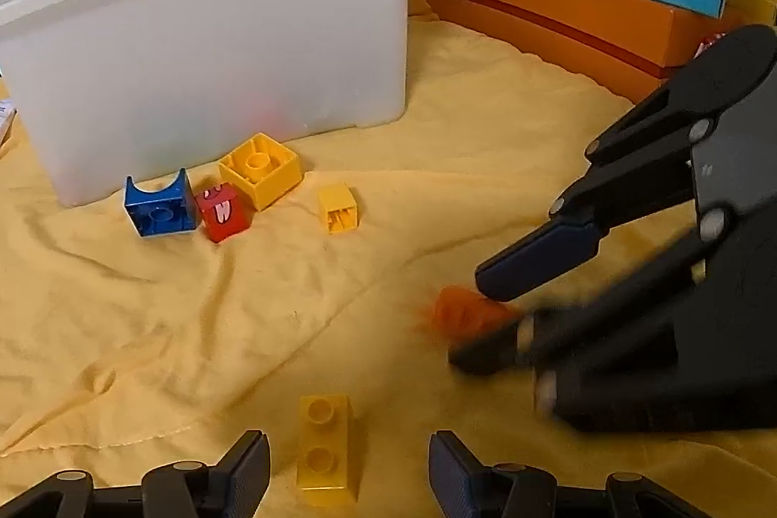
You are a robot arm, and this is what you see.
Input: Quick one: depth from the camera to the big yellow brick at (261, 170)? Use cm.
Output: 27.8 cm.
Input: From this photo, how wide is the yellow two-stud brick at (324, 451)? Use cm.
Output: 1.7 cm.
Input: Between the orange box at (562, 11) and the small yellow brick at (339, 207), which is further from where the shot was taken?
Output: The orange box.
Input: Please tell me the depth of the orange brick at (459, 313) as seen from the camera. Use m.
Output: 0.219 m.
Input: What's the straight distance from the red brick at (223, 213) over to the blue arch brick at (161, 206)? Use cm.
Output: 3.4 cm.
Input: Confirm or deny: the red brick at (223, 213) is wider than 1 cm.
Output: Yes.
